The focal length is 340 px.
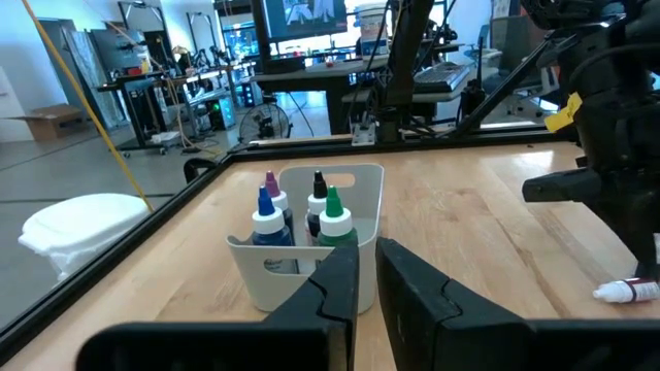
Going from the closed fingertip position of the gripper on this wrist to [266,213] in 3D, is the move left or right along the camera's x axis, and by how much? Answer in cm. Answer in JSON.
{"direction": "left", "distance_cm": 6.8}

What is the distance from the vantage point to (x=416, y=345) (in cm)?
7.1

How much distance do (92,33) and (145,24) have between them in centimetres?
57.3

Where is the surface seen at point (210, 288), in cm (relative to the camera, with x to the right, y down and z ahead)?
(-13.6, 11.0, 37.1)

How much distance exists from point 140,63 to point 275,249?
4266 mm

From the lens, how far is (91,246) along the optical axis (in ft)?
3.349

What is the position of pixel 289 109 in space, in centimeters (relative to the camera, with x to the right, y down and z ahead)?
(-46.0, -84.0, 353.6)

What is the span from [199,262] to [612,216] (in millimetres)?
442

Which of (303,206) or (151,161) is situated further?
(151,161)

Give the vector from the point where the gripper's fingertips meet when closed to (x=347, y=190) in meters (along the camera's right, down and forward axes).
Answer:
(0.009, -0.018, 0.343)

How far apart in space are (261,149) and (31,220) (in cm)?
99.6

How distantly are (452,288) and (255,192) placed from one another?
0.565 meters

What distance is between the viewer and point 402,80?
0.646 meters

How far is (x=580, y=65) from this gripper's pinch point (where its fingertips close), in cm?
28.6

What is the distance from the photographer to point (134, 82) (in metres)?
3.543

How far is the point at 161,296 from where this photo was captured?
0.368 meters

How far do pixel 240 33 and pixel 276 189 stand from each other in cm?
460.3

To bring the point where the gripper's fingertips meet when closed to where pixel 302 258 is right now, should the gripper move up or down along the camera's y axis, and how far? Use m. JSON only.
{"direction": "down", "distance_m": 0.038}

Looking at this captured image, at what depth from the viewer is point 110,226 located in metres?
1.057

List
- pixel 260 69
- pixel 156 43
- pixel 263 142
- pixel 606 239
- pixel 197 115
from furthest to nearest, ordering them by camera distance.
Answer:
pixel 197 115 > pixel 156 43 > pixel 260 69 > pixel 263 142 > pixel 606 239

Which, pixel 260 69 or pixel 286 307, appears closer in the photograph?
pixel 286 307

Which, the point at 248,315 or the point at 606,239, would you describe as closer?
the point at 248,315

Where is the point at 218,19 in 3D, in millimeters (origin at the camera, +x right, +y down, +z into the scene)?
(-1462, -2172, 4233)

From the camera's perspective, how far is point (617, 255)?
342mm

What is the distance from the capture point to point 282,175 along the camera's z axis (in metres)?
0.449

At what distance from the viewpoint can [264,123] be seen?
11.267 ft

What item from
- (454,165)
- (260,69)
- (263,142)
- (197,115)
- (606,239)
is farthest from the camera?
(197,115)
